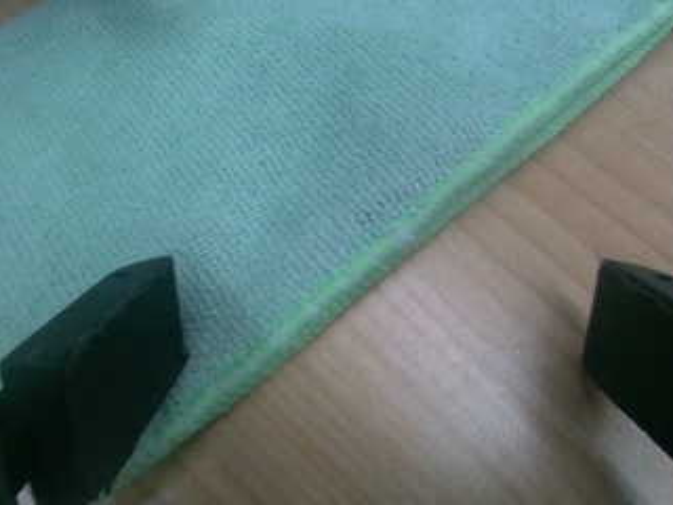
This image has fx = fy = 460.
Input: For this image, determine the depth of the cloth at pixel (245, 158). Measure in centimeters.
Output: Seen from the camera, the cloth at pixel (245, 158) lies at a depth of 11.8 cm.
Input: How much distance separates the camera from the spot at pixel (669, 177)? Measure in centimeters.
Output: In this image, the depth of the spot at pixel (669, 177) is roughly 11.5 cm.
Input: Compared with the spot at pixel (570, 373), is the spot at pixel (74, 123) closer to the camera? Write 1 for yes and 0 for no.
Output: 0
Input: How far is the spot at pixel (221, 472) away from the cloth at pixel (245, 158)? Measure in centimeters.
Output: Measured in 3D, the distance from the spot at pixel (221, 472) to the cloth at pixel (245, 158) is 7.3 cm.
